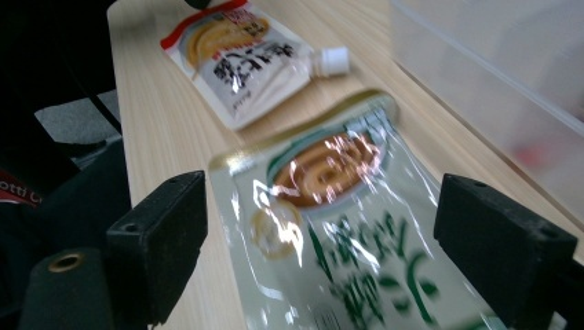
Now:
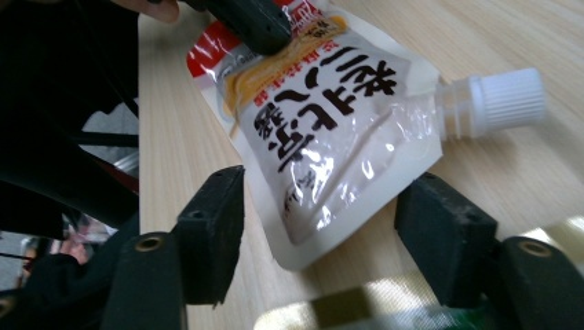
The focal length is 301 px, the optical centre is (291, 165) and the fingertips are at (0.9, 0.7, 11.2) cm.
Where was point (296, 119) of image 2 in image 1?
[239, 65]
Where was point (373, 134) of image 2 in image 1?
[280, 72]
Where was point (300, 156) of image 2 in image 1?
[243, 84]
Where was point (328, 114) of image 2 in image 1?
[257, 63]
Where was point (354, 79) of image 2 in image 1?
[271, 49]
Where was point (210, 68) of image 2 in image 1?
[175, 40]
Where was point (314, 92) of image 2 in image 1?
[250, 55]
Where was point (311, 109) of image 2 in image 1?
[248, 60]
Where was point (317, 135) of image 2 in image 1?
[251, 73]
